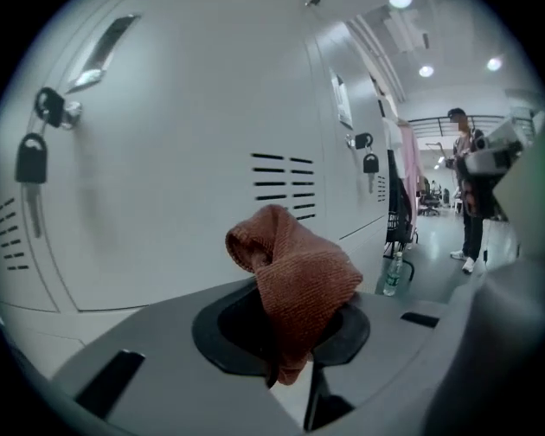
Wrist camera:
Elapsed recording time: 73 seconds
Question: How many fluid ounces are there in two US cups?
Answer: 16 US fluid ounces

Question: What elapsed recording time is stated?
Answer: The stated elapsed recording time is 73 seconds.

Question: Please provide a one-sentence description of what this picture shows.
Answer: A wide-angle view shows a gripper with a bunched reddish-brown cloth in front of light-coloured lockers, while a person stands in the bright room to the right.

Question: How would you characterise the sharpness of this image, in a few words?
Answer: Somewhat soft and slightly blurred

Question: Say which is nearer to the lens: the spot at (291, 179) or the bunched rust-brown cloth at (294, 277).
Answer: The bunched rust-brown cloth at (294, 277)

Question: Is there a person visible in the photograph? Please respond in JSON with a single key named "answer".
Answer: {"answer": "yes"}

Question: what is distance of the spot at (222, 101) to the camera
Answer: 2.9 inches

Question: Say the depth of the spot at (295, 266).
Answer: 2.7 inches

